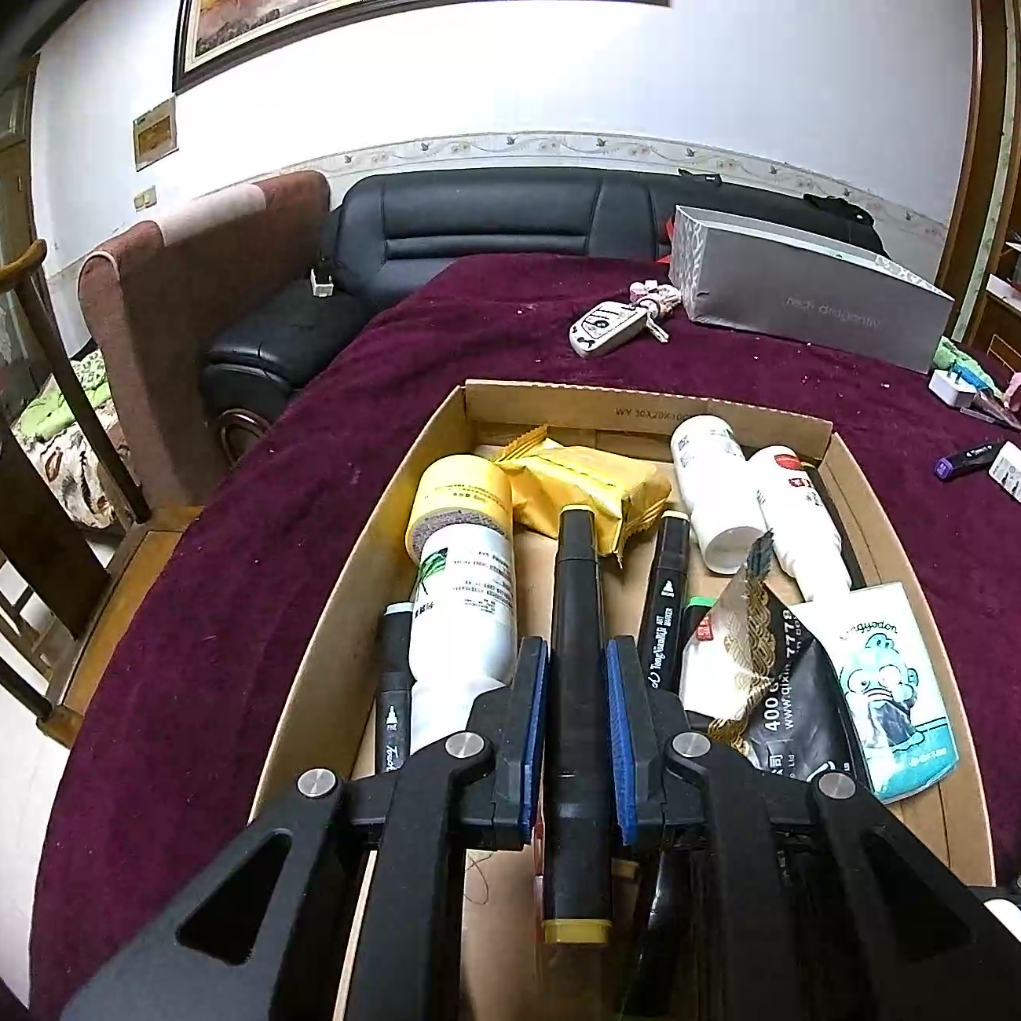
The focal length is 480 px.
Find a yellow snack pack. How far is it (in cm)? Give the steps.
Pixel: (591, 486)
Endpoints: (495, 466), (659, 519)
Apparent span = √((659 − 495)² + (519 − 466)²) = 172 px
True span ≈ 7.2 cm
Distance = focal length × true span ÷ apparent span = 480 × 7.2 ÷ 172 = 20.1 cm
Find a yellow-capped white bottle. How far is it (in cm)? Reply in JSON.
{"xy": [459, 597], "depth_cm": 14.0}
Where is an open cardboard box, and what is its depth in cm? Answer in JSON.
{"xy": [647, 403], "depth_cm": 23.4}
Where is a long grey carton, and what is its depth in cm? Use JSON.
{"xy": [806, 298], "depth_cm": 37.2}
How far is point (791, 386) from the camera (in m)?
0.339
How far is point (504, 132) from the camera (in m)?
1.148
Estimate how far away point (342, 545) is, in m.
0.191
